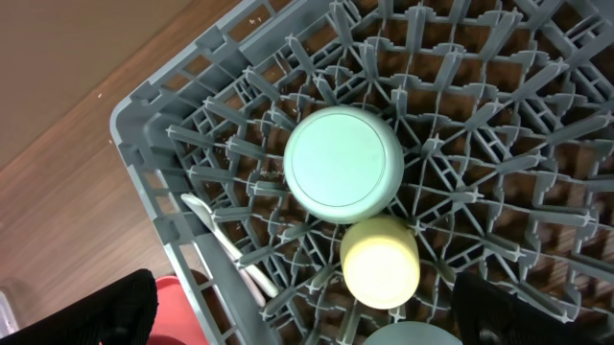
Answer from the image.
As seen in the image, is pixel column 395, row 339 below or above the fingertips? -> Below.
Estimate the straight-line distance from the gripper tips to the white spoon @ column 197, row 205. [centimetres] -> 28.9 cm.
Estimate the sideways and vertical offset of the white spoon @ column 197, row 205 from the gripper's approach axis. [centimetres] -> 12.4 cm to the left and 11.2 cm down.
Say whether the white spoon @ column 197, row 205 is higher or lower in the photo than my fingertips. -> Higher.
